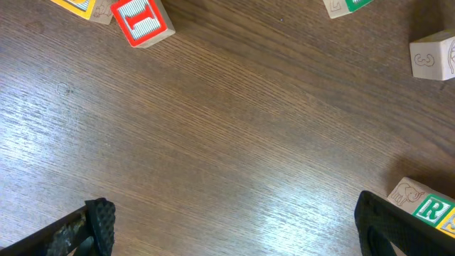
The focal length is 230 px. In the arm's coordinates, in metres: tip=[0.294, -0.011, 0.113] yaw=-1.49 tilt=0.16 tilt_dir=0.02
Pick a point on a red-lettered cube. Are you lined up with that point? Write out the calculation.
Red-lettered cube: at (141, 15)
Spot straight below the gripper: (225, 126)
Error right in the picture ~ -0.058 m
Error up in the picture ~ 0.089 m
Picture right, in the arm's axes = (cos(yaw), sin(yaw)) = (cos(-1.49), sin(-1.49)) = (0.081, -0.997)
Picture up, in the arm's axes = (-sin(yaw), cos(yaw)) = (0.997, 0.081)
Move = error right * picture right + error up * picture up = -0.058 * (0.081, -0.997) + 0.089 * (0.997, 0.081) = (0.084, 0.065) m
Target = tip + move = (0.294, -0.011) + (0.084, 0.065) = (0.378, 0.054) m
Distance to move = sqrt(0.084**2 + 0.065**2) = 0.106 m
Lined up (within 0.02 m)? 0.106 >= 0.02, so no
